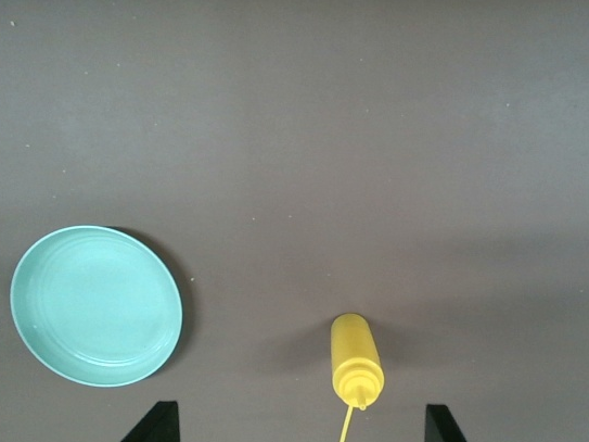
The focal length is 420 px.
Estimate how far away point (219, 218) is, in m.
0.49
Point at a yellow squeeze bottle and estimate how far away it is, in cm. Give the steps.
Position in the image: (358, 375)
Edge pixels: (333, 386), (383, 385)
Span in pixels = √((383 - 333)² + (386 - 385)²) = 50 px
Physical span ≈ 4.7 cm
Depth = focal length × physical span / span in pixels = 420 × 4.7 / 50 = 39.5 cm
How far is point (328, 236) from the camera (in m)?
0.50
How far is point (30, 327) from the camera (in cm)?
49.8
